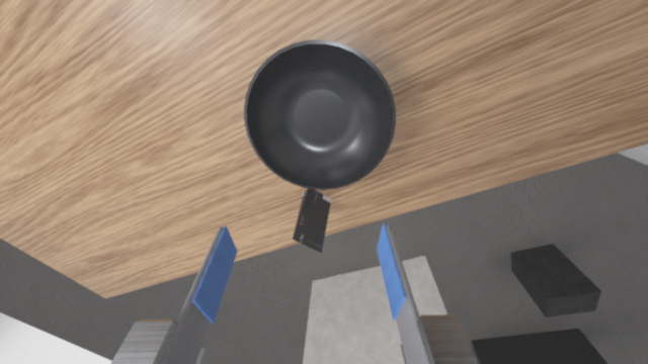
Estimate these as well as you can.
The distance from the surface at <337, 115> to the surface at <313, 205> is 5.0 inches.
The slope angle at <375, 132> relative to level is 47 deg.
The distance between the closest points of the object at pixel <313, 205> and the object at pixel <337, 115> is 1.2 inches.
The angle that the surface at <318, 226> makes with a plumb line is 10 deg.
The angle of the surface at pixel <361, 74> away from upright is 40 deg.
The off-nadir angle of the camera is 34 deg.
